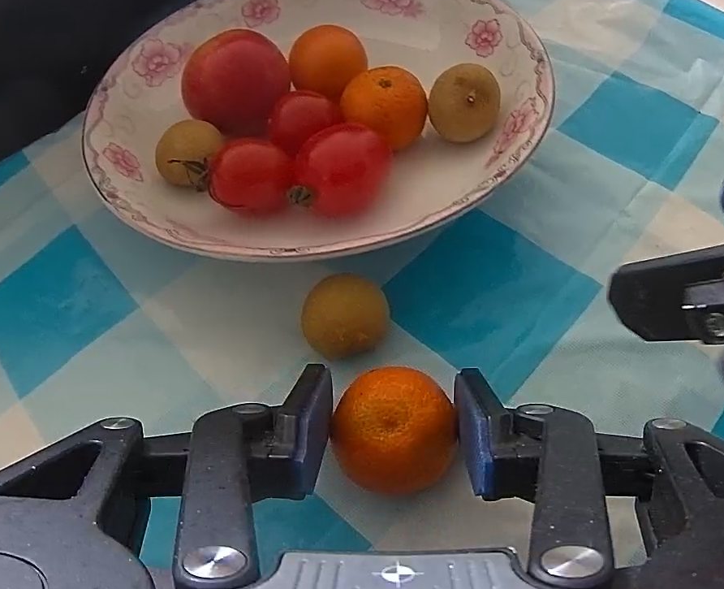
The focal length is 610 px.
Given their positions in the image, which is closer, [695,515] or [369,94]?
[695,515]

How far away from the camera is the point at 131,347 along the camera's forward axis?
194mm

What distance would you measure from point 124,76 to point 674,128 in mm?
238

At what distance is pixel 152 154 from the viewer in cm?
22.8

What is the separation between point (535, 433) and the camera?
0.350 feet

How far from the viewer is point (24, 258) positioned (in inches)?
8.67

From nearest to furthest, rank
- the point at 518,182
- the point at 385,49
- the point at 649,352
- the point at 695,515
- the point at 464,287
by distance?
1. the point at 695,515
2. the point at 649,352
3. the point at 464,287
4. the point at 518,182
5. the point at 385,49

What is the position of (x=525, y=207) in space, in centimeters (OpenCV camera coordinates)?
(6.0, -3.1, 21.5)

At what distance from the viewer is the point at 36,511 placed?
6.9cm

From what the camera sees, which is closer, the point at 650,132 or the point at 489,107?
the point at 489,107

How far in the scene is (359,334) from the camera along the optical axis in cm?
17.5

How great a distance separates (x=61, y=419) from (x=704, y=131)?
0.27 m

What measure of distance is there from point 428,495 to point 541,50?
165 millimetres

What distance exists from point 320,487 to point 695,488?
0.11 metres

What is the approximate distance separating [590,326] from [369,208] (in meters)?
0.08

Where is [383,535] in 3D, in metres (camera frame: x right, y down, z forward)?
(0.005, 0.065, 0.155)

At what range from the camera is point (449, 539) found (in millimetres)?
153

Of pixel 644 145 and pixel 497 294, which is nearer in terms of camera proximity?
pixel 497 294

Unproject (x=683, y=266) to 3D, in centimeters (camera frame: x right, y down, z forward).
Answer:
(6.7, -0.5, 11.4)

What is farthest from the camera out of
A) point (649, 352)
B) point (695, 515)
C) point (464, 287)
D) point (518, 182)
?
point (518, 182)

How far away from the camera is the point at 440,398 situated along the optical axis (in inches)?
5.69

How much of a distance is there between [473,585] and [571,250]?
0.532ft

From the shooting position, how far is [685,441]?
0.289ft
